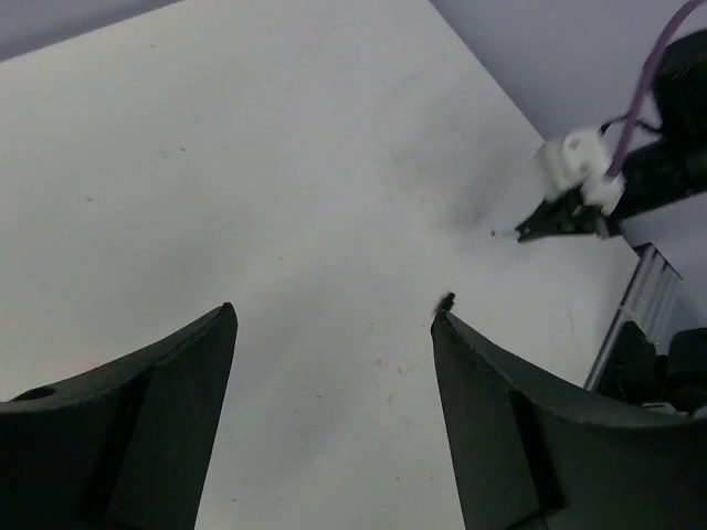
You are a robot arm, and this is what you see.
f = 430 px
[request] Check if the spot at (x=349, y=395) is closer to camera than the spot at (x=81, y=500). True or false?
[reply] False
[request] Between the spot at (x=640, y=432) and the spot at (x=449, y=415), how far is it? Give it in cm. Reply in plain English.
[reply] Approximately 8.5 centimetres.
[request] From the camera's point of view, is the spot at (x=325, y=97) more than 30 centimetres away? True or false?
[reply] True
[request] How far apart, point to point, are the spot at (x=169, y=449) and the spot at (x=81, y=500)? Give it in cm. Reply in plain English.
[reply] Approximately 2.9 centimetres.
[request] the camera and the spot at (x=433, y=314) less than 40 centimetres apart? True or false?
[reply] False
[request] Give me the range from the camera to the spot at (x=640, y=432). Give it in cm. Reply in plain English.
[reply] Looks like 4.3 centimetres.
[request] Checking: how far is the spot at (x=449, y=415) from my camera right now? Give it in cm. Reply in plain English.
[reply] About 12.4 centimetres.
